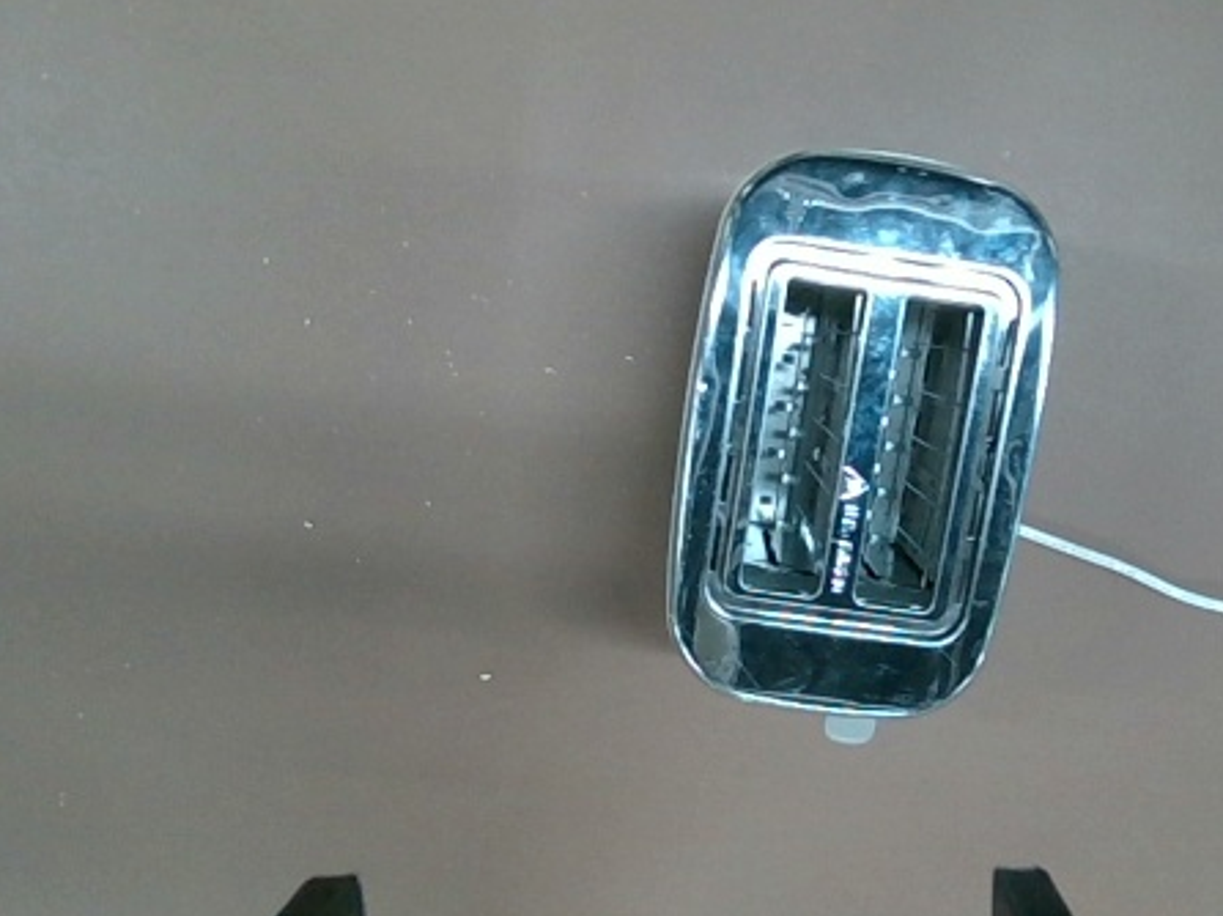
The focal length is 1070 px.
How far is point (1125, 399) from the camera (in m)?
0.65
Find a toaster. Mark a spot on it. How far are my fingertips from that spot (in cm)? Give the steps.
Where the fingertips would meet: pixel (679, 890), depth ≈ 16.4 cm
Toaster: pixel (859, 467), depth ≈ 47.4 cm
Ahead = object depth − fingertip depth = 47.4 − 16.4 = 31.0 cm
Right of the fingertips ≈ 6.0 cm
Down from the fingertips ≈ -7.6 cm
Straight-line distance = √(ahead² + right² + down²) = √(31.0² + 6.0² + (-7.6)²) = 32.5 cm
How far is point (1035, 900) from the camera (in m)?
0.13
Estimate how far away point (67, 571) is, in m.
0.64
